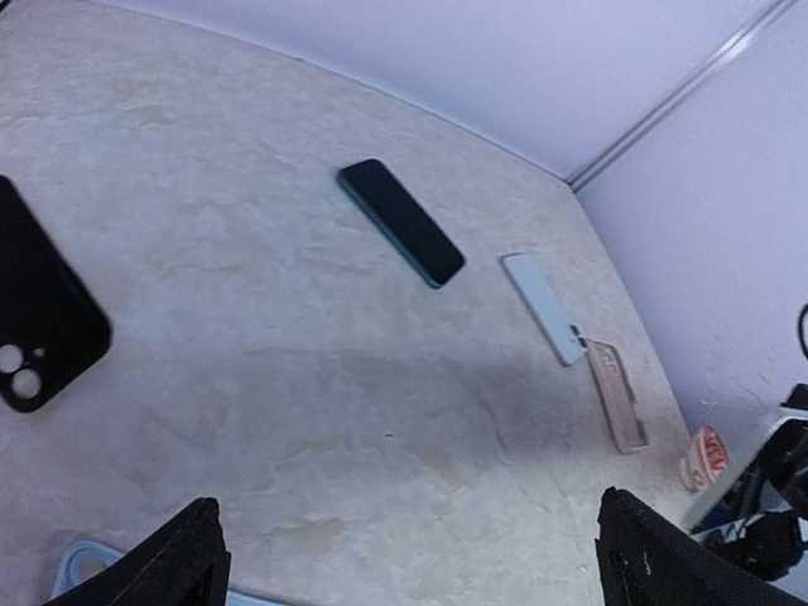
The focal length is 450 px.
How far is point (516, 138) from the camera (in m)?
0.772
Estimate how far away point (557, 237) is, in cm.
66.8
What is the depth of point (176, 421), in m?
0.216
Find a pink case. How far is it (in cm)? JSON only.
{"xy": [617, 393], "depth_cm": 51.9}
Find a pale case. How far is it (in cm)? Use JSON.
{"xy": [544, 306], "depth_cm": 50.8}
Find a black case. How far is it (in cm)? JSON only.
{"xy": [39, 331], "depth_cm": 18.4}
